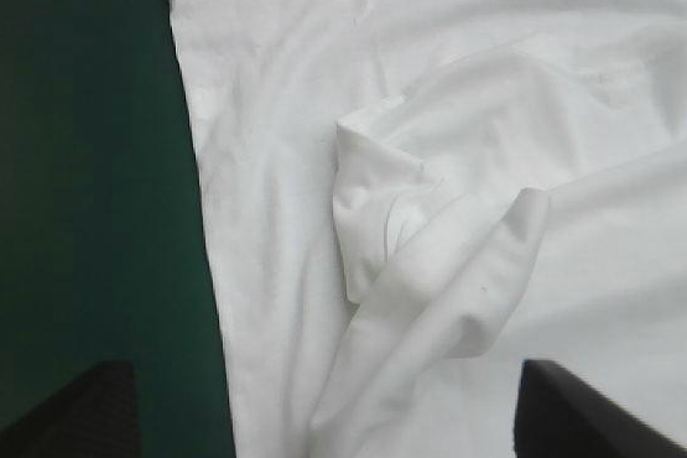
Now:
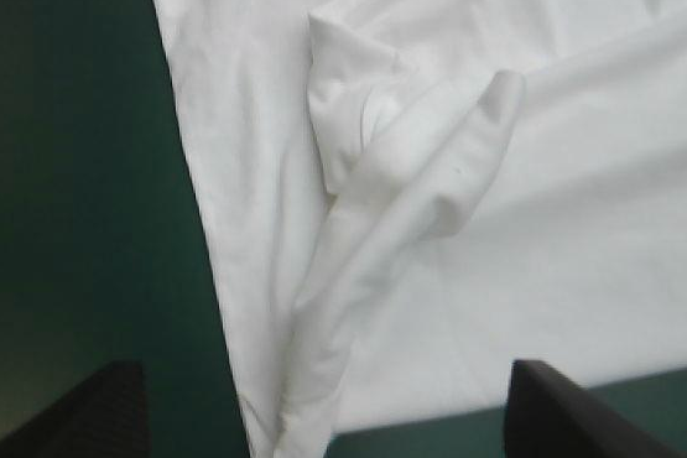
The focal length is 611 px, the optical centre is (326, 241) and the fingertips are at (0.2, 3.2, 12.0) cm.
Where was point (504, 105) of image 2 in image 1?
[530, 224]
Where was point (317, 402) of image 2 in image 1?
out of view
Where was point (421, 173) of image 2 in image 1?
[447, 289]
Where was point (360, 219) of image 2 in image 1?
[383, 333]
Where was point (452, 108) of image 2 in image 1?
[477, 222]
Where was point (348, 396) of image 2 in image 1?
out of view
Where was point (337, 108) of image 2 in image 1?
[361, 216]
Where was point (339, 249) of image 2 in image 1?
[360, 363]
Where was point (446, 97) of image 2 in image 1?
[471, 210]
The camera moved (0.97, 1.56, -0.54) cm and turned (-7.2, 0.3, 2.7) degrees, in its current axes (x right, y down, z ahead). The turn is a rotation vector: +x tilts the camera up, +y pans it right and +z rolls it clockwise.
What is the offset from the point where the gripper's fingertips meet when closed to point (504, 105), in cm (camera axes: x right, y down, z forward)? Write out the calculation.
Match in image 1: (530, 224)
Lens distortion: small
With the camera's turn undone = (530, 224) rotated by (7.2, -0.3, -2.7) degrees = (526, 137)
Disparity in y = 137 - 105 = 32 px
Pixels from centre = 137 - 241 = -104 px
Depth = (focal length * move down - pixels from centre * move ahead) / disparity = (611 * 1.56 - (-104) * (-0.54)) / 32 = (953.16 - 56.16) / 32 = 897 / 32 = 28.0 cm
Right of the camera = (x - centre x) * depth / focal length = (504 - 326) * 28.0 / 611 = 8.2 cm
Down from the camera = (y - centre y) * depth / focal length = (105 - 241) * 28.0 / 611 = -6.2 cm
From the fingertips = (right, down, depth) - fingertips = (8.2, -6.2, 28.0) - (0.2, 3.2, 12.0) = (8.0, -9.4, 16.0) cm
If I closed now, would that point be between the fingertips? no
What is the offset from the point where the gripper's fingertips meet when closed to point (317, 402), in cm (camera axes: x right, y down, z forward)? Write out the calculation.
Match in image 1: out of view, so can't triangulate
Depth ~ 27.0 cm
Right of the camera = (x - centre x) * depth / focal length = (317 - 326) * 27.0 / 611 = -0.4 cm
Down from the camera = (y - centre y) * depth / focal length = (402 - 241) * 27.0 / 611 = 7.1 cm
From the fingertips = (right, down, depth) - fingertips = (-0.4, 7.1, 27.0) - (0.2, 3.2, 12.0) = (-0.6, 3.9, 15.0) cm
If I closed now, would that point be between the fingertips? no
